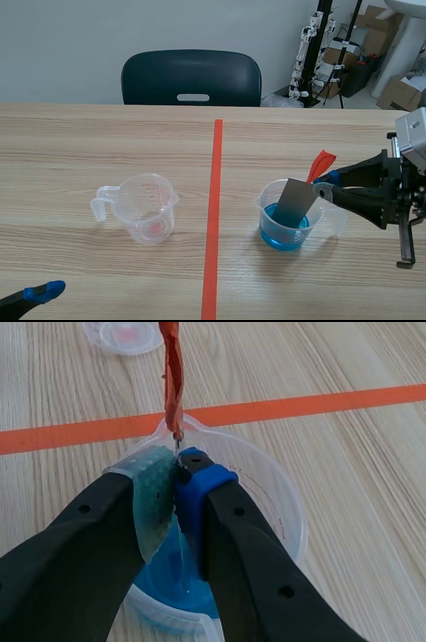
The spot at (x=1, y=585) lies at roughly 7.1 centimetres from the camera.
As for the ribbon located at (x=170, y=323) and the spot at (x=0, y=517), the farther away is the spot at (x=0, y=517).
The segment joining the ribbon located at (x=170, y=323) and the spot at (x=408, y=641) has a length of 24.4 centimetres.
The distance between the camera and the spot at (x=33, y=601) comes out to 7.1 centimetres.
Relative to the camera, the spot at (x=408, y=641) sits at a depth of 25.8 centimetres.
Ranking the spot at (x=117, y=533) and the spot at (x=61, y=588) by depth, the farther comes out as the spot at (x=117, y=533).
